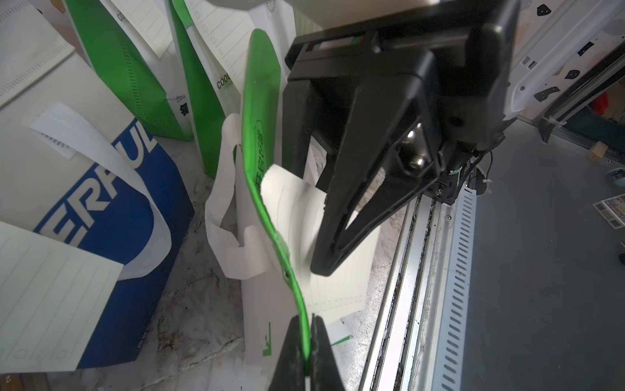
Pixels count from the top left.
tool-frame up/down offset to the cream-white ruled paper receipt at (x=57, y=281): 2.1 cm down
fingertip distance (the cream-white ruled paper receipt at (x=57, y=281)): 17.5 cm
